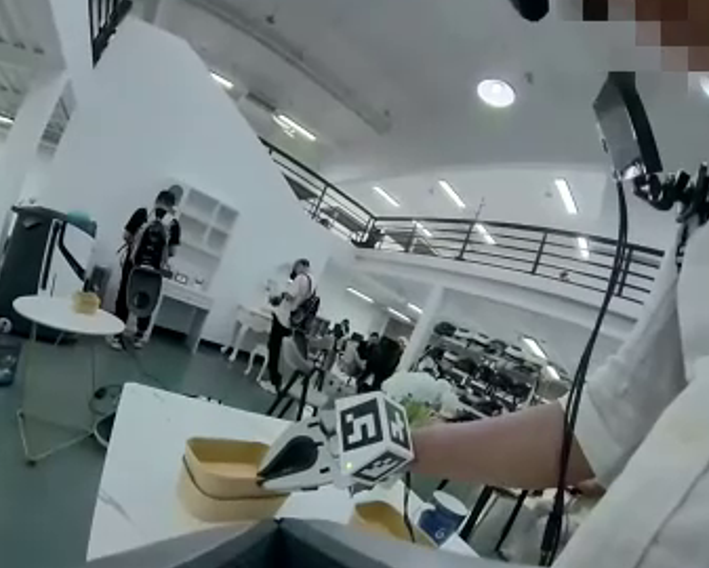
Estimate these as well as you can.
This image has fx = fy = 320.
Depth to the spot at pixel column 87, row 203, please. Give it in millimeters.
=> Approx. 2795 mm.
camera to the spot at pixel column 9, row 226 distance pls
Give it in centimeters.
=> Approx. 179.4 cm.
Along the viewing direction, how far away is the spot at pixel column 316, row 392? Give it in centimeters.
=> Approx. 259.9 cm.
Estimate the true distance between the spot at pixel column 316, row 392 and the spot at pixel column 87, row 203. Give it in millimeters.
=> Approx. 3226 mm.
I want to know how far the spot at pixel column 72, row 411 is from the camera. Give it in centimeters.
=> Approx. 126.7 cm.
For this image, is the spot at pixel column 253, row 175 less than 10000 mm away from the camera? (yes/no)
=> Yes.
